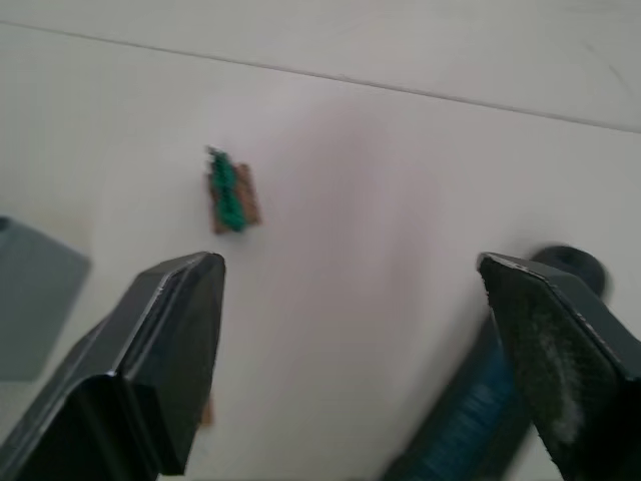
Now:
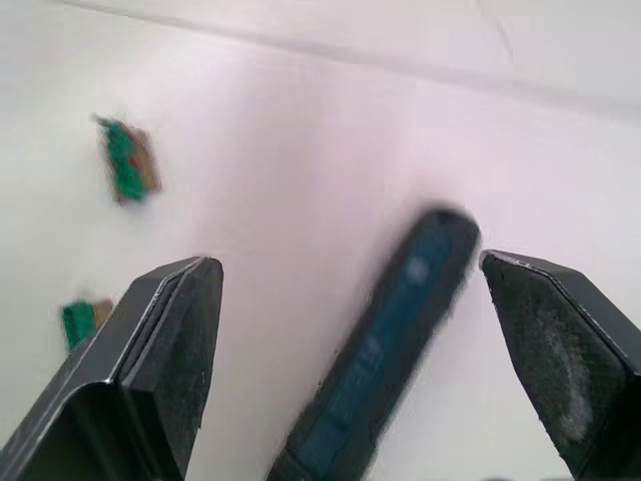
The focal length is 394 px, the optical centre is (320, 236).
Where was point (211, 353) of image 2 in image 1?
on the gripper
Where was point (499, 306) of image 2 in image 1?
on the gripper
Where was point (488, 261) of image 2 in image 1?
on the gripper
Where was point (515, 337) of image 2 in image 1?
on the gripper
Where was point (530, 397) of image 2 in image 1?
on the gripper
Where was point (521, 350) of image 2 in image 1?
on the gripper
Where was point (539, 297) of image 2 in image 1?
on the gripper
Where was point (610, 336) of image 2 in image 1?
on the gripper
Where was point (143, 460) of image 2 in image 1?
on the gripper
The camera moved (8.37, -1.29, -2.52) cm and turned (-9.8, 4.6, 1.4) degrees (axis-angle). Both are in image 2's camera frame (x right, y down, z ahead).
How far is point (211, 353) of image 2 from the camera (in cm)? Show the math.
Same point in image 1: it moves with the camera, so can't triangulate
Depth ≈ 9.3 cm
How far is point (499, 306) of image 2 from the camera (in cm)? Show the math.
Same point in image 1: it moves with the camera, so can't triangulate
Depth ≈ 9.4 cm
